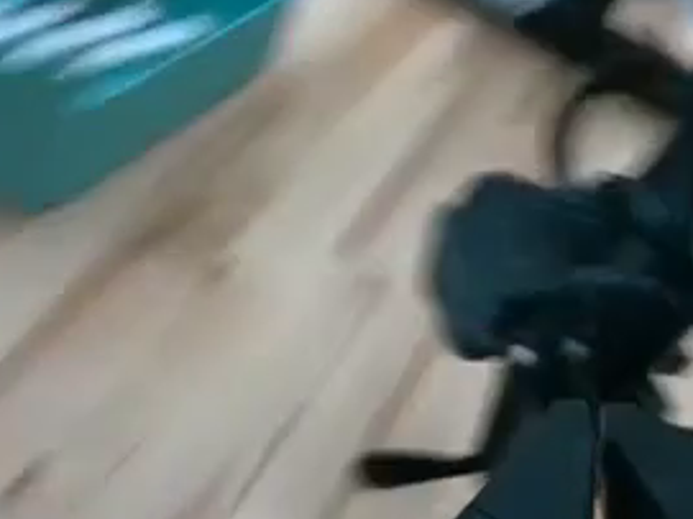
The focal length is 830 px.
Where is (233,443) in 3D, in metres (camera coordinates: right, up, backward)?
(-0.052, -0.090, -0.419)

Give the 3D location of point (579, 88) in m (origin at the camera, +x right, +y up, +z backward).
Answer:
(0.187, 0.139, -0.649)

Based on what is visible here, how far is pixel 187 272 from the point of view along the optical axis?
47.5cm

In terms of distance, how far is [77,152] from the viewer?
0.450 m

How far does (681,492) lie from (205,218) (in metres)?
0.443

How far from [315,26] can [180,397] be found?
31.3cm

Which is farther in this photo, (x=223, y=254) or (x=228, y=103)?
(x=228, y=103)

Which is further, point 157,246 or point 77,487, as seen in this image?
point 157,246

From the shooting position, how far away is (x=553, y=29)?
2.153ft

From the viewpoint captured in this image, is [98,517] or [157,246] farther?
[157,246]

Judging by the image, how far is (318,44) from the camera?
2.013 ft

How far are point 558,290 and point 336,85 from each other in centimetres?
36.8

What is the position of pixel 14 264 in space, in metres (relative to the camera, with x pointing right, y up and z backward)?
(-0.163, -0.003, -0.460)

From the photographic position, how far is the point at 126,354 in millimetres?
439

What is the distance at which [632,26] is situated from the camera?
0.682 metres

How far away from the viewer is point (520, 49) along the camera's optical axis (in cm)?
66.4

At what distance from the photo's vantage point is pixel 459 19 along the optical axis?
26.39 inches

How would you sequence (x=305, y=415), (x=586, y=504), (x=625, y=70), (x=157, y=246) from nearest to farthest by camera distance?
(x=586, y=504) → (x=305, y=415) → (x=157, y=246) → (x=625, y=70)

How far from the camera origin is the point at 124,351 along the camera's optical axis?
1.442 feet

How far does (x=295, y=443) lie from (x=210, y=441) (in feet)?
0.131

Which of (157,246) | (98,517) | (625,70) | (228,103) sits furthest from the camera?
(625,70)

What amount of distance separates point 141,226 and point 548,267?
28.6cm

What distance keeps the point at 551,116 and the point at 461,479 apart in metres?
0.315
